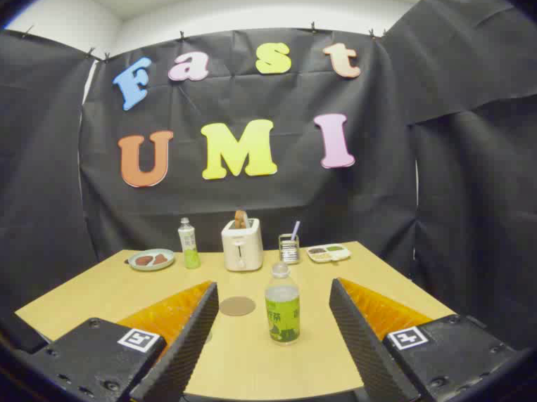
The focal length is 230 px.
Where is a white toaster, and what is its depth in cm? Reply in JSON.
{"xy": [242, 240], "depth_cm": 72.1}
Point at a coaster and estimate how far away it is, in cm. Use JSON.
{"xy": [236, 306], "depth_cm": 50.6}
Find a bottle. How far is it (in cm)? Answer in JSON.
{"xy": [283, 292], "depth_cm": 33.9}
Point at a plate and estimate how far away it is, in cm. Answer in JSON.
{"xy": [151, 252], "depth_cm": 87.3}
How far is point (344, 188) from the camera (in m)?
1.023
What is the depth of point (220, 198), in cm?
100.2
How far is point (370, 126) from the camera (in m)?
1.025
